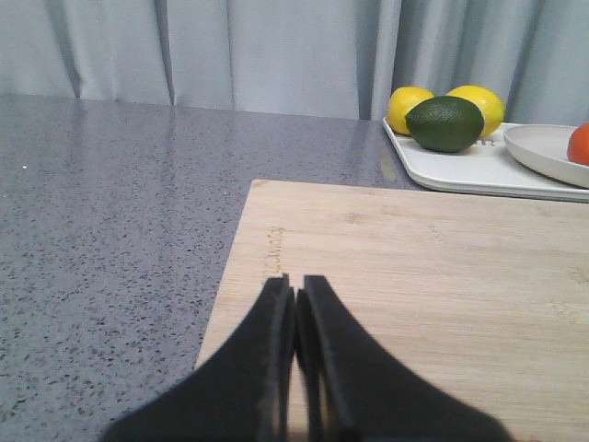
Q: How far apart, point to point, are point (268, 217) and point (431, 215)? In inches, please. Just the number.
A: 4.9
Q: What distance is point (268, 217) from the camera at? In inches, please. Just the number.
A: 12.5
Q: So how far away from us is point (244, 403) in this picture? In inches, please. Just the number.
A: 2.5
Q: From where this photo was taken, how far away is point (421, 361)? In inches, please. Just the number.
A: 7.9
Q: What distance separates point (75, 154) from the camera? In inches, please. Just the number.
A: 17.8
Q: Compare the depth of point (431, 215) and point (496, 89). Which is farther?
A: point (496, 89)
